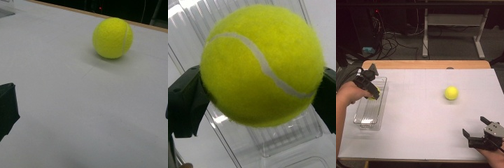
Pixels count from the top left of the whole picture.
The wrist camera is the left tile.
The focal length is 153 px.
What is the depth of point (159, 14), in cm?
129.9
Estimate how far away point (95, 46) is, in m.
0.250
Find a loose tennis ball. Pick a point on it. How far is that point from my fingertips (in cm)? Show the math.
Where the fingertips would meet: at (90, 92), depth: about 11.2 cm
Loose tennis ball: at (113, 38), depth: about 22.6 cm
Forward = object depth - fingertip depth = 22.6 - 11.2 = 11.4 cm
Right of the fingertips: about 4.2 cm
Down from the fingertips: about -7.5 cm
Straight-line distance = sqrt(forward^2 + right^2 + down^2) = sqrt(11.4^2 + 4.2^2 + (-7.5)^2) = 14.3 cm
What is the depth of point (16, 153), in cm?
13.6
